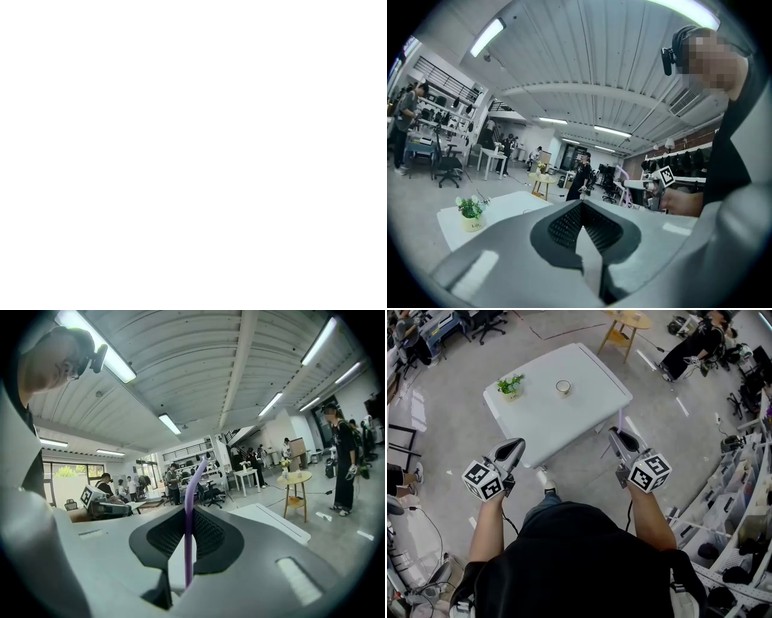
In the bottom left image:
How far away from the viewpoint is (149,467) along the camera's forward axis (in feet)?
16.660

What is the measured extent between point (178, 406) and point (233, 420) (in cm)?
269.3

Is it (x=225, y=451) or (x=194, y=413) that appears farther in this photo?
(x=225, y=451)

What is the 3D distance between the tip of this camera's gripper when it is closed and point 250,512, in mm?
841

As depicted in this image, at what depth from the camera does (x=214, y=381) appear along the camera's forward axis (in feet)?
4.943

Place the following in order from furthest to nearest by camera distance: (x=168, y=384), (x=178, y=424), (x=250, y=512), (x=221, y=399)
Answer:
(x=178, y=424) → (x=221, y=399) → (x=168, y=384) → (x=250, y=512)

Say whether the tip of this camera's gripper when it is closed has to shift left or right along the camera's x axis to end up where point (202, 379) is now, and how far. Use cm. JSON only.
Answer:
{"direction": "right", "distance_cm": 23.3}

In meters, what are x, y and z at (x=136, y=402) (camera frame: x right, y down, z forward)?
(-1.141, -1.260, 1.546)

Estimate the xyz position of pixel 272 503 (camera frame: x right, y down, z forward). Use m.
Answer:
(1.903, 0.951, 1.605)

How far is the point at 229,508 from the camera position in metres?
2.135

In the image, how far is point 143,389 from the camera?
1309mm

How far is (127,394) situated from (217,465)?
3.368 metres

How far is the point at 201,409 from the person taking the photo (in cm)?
245.3

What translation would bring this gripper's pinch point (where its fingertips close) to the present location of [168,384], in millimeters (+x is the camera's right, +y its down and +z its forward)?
(-421, -1516, 1288)

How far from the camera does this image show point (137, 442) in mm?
3468

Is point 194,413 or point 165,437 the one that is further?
point 165,437

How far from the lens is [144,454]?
4.556m

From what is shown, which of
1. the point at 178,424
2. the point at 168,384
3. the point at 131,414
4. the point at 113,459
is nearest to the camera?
the point at 168,384

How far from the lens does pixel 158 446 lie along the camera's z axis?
178.42 inches

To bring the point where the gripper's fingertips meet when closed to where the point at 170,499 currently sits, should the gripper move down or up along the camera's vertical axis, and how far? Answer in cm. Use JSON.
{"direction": "down", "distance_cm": 169.9}

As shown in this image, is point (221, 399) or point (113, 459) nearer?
point (221, 399)

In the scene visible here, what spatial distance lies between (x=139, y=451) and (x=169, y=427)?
2.516m

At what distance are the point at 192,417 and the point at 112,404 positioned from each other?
220.8cm

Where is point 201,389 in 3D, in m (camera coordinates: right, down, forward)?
(0.228, -1.610, 1.707)

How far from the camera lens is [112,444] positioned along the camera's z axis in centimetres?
262.2

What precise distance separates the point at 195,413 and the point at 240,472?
8.175ft

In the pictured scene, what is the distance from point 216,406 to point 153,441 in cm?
285.6
